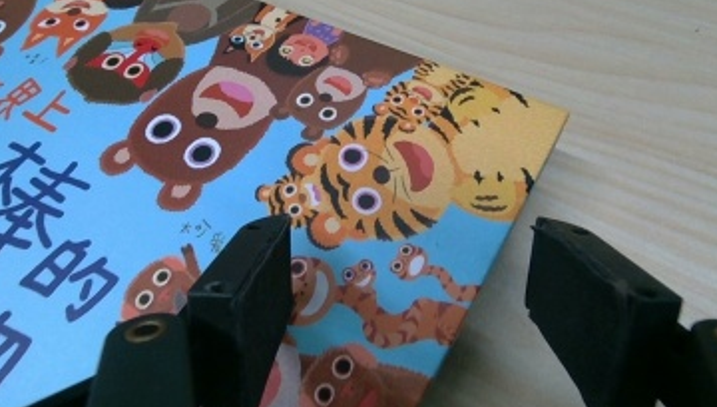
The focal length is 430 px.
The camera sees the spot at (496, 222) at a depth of 4.4 inches.
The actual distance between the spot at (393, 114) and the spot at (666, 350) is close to 3.6 inches.
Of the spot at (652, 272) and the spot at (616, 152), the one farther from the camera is the spot at (616, 152).
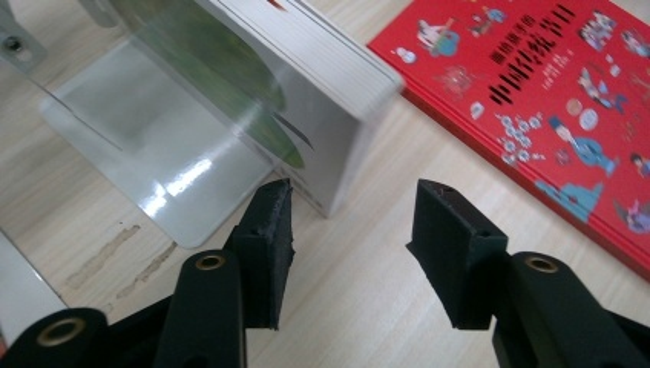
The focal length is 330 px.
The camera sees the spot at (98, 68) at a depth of 8.5 inches.
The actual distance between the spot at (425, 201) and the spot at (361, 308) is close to 4.4 inches.
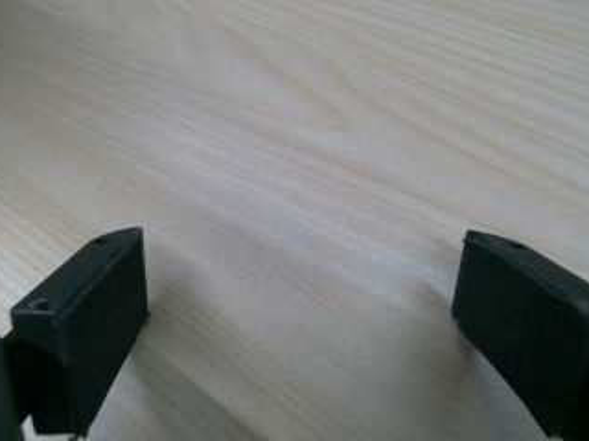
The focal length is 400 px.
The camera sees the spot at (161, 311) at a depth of 3.9 inches.
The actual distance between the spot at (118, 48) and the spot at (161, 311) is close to 4.2 inches.
